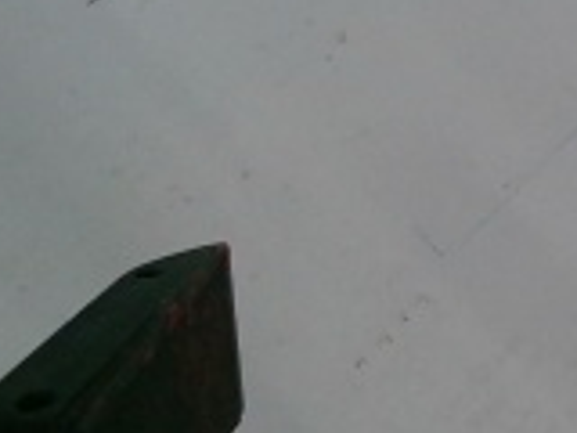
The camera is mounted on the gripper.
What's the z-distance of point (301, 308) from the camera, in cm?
25.9 cm.
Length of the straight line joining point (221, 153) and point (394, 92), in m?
0.060 m.
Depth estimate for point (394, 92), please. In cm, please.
26.1 cm.
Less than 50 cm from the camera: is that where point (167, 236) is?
Yes.
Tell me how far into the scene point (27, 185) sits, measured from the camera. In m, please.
0.277 m.
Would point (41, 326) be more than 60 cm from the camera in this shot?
No.
